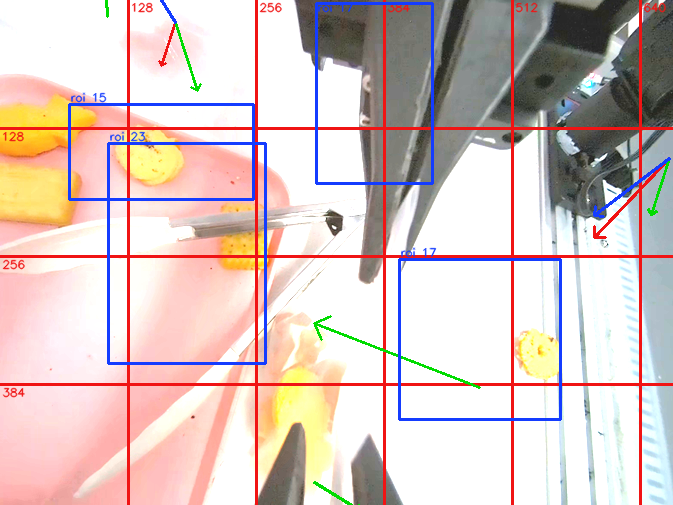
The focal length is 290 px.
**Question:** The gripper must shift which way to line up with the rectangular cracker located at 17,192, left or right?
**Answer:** Left, no doubt.

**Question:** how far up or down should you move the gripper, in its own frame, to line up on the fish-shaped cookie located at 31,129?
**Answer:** Should be 3.0 inches up.

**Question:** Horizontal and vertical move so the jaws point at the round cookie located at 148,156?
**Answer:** Adjust 4.8 inches left and 2.4 inches up.

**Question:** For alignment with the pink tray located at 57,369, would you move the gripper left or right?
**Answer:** From what I can see, left.

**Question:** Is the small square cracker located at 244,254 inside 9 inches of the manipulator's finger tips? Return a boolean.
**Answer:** True

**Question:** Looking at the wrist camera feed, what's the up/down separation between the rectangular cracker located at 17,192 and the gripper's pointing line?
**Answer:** Shift 1.7 inches up to line up.

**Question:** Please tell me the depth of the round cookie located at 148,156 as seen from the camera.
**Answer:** I'd estimate 8.2 inches.

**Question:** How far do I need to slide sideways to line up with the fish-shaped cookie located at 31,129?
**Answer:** 7.4 inches left, approximately.

